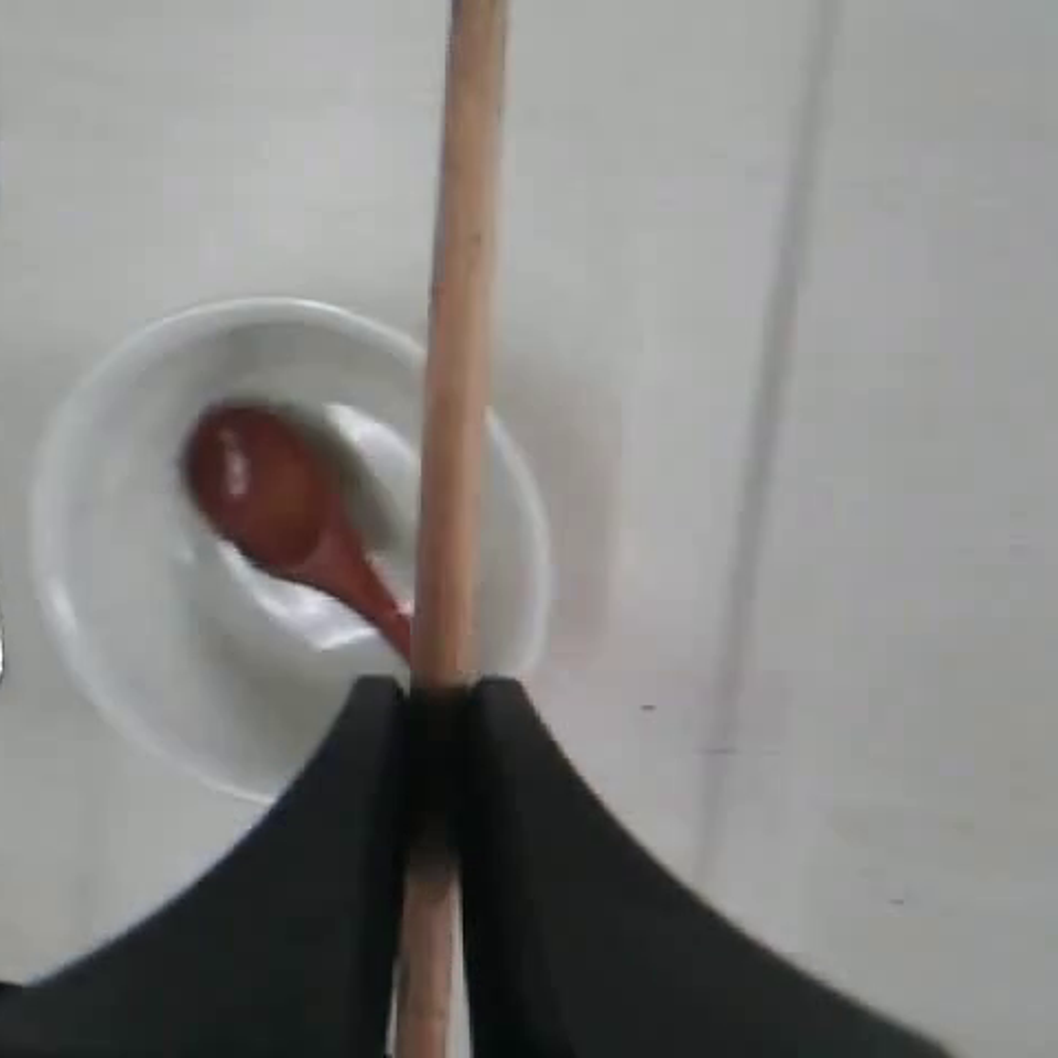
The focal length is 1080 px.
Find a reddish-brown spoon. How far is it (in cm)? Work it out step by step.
Location: (261, 483)
Edges: (267, 571), (342, 503)
Size in pixels = √((342 - 267)² + (571 - 503)²) = 101 px
True size ≈ 2.7 cm
Distance = focal length · true size / size in pixels = 1080 · 2.7 / 101 = 28.9 cm
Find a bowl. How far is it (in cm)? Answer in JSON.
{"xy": [221, 662], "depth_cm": 30.6}
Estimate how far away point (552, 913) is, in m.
0.07
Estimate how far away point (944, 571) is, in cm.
28.5
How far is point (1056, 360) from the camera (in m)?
0.27
